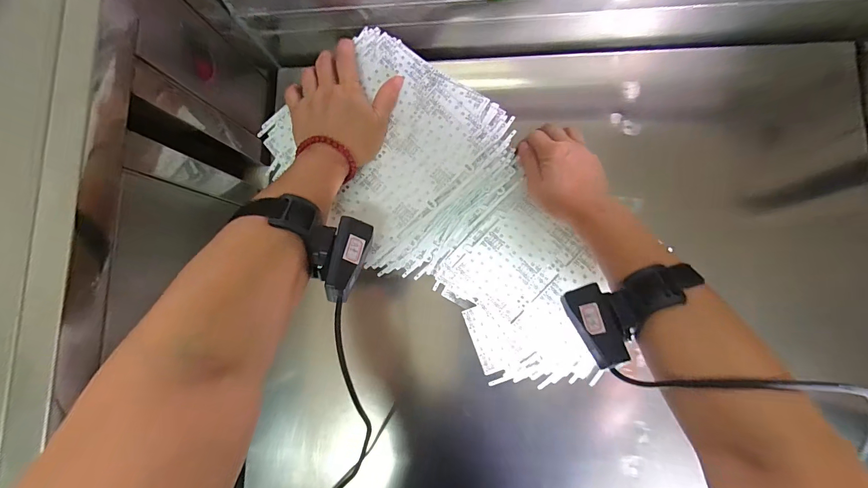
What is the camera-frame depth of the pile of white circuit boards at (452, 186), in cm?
39.5
